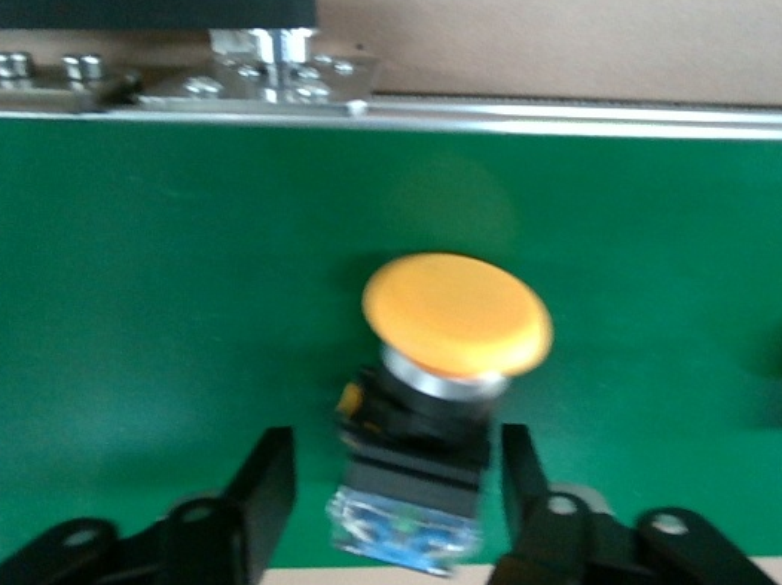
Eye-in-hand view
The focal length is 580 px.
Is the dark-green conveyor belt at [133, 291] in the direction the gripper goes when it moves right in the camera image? no
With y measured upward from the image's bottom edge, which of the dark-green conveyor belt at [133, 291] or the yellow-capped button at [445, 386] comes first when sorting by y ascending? the yellow-capped button
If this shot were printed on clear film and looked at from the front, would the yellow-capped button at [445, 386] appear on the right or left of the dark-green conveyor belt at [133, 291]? right
